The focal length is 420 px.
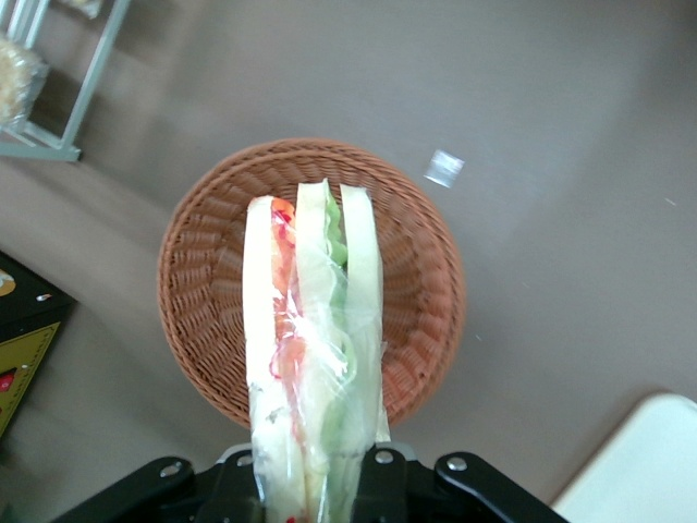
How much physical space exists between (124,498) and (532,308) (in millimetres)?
410

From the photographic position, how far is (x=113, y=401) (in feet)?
1.651

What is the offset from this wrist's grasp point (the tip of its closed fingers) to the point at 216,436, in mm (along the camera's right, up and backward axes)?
(-147, -146, -331)

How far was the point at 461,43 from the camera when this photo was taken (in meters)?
0.400

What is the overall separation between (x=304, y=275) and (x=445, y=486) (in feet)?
0.245

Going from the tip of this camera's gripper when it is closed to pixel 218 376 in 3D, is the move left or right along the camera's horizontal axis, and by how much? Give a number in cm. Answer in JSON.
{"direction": "left", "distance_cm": 12.6}

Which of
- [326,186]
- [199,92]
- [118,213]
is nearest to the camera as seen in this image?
[326,186]

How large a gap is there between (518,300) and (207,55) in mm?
404

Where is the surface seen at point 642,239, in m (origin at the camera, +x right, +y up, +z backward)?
(0.284, 0.028, -0.410)

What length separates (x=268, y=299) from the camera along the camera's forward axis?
0.454 feet

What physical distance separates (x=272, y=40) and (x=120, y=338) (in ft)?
1.210

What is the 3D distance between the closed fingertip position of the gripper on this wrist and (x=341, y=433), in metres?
0.044

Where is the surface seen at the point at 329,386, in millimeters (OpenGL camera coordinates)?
(-7, -35, -124)

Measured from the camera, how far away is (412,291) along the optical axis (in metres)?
0.429

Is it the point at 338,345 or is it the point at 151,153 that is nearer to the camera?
the point at 338,345

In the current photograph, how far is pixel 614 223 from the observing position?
0.410m

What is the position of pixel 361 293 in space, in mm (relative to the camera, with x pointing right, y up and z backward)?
(3, -9, -143)

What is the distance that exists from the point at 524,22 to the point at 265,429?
16.90 inches

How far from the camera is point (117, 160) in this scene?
1.493 ft

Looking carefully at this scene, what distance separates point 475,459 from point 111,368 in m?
0.504

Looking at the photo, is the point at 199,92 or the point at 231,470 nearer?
the point at 231,470

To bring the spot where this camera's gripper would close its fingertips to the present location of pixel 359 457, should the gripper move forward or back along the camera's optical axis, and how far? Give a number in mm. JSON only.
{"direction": "back", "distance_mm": 43}

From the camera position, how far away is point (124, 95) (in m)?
0.443

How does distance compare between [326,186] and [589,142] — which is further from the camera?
[589,142]

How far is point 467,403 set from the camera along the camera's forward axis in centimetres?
45.5

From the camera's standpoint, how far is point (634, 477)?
44.4 cm

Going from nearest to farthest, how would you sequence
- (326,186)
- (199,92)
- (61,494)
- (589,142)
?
(326,186), (589,142), (199,92), (61,494)
